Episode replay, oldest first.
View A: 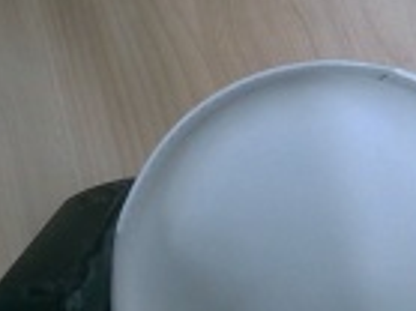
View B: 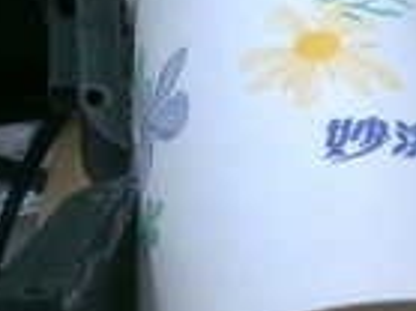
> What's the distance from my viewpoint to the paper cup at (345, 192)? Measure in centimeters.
approx. 7.2 cm
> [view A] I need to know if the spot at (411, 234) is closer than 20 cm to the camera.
yes
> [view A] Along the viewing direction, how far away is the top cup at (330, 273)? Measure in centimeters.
approx. 7.7 cm
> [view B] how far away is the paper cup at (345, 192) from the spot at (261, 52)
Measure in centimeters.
approx. 2.4 cm
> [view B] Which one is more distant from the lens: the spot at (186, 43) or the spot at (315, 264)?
the spot at (186, 43)
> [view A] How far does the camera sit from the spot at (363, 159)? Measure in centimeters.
approx. 7.8 cm
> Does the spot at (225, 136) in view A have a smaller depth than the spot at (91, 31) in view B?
yes
